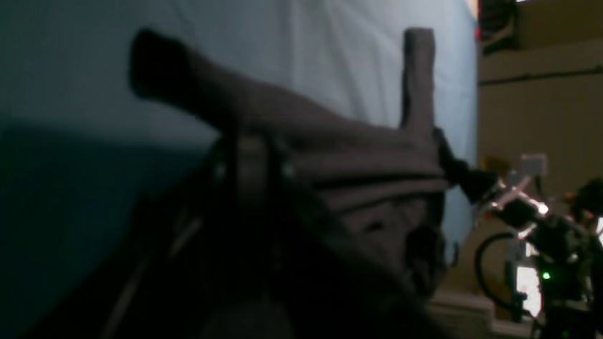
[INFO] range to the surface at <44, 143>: 12.6 centimeters
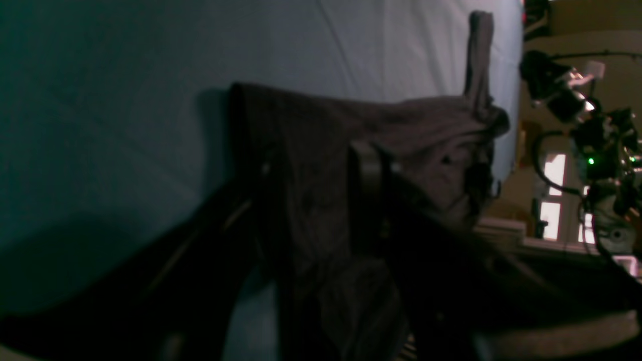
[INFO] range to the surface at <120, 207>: 10.0 centimeters
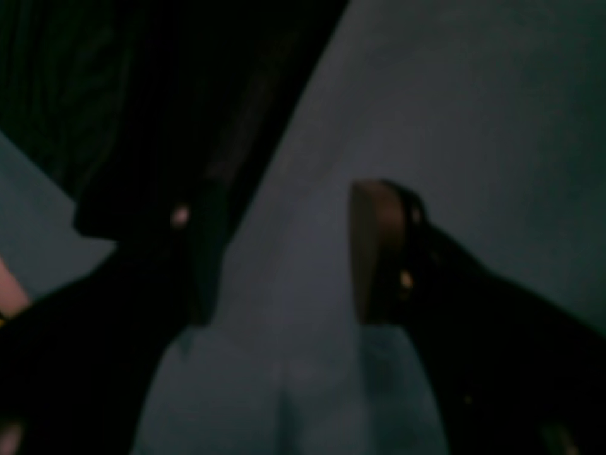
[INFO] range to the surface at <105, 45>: 21.0 centimeters
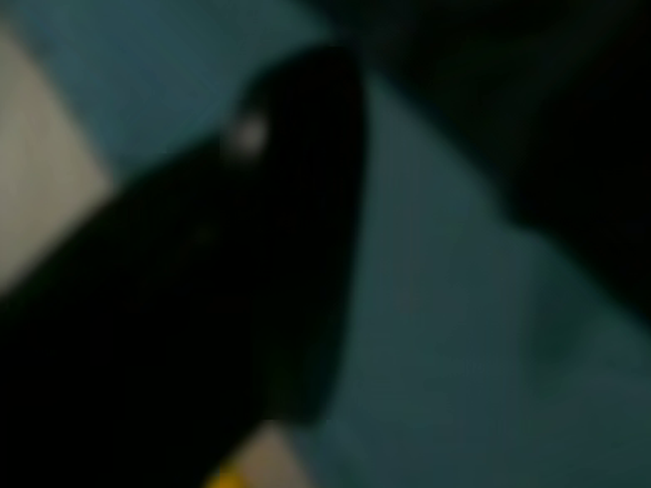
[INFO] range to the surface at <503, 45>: 22.2 centimeters
